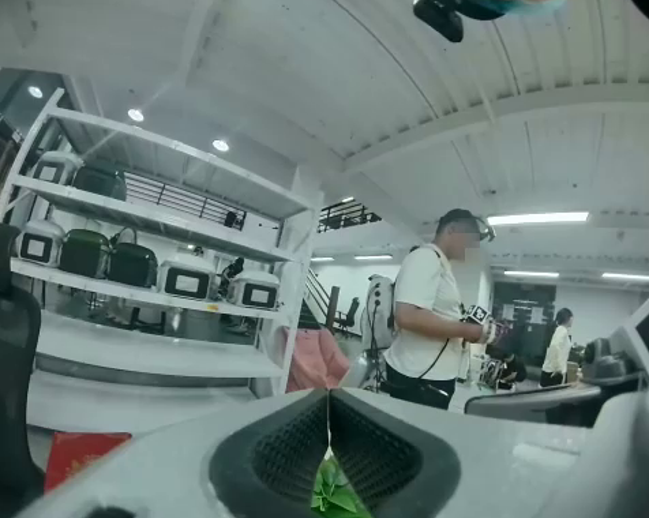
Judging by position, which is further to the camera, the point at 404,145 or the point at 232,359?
the point at 404,145

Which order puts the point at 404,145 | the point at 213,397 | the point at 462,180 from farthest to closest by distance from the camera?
1. the point at 462,180
2. the point at 404,145
3. the point at 213,397

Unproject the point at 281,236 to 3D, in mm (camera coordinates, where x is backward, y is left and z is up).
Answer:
(-2006, 419, 225)

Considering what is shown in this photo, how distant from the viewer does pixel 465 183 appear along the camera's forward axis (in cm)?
230.4

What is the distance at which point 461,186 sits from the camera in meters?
2.39

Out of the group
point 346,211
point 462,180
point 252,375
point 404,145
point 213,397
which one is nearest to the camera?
point 252,375

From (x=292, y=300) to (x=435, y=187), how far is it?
7.991 ft

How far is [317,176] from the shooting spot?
236.1 cm

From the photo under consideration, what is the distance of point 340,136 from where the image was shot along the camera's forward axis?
2.17 metres

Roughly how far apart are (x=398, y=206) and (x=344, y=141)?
5.118 feet

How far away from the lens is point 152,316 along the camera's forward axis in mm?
2445

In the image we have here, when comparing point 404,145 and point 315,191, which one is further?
point 315,191

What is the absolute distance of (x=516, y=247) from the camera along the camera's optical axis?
11.116ft

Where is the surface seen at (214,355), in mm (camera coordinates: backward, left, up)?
(-1308, 818, -689)

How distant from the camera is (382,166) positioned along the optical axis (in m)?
2.52

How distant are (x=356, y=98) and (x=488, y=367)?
17.301 ft

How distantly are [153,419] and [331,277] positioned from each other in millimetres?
5902

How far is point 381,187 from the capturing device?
2.99 metres

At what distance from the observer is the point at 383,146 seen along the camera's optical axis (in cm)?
202.6

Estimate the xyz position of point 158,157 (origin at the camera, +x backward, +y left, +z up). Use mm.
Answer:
(-1103, 1077, 703)

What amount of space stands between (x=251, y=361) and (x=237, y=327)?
8.568 ft

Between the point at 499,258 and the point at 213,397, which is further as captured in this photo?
the point at 499,258

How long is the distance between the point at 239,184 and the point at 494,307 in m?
6.80
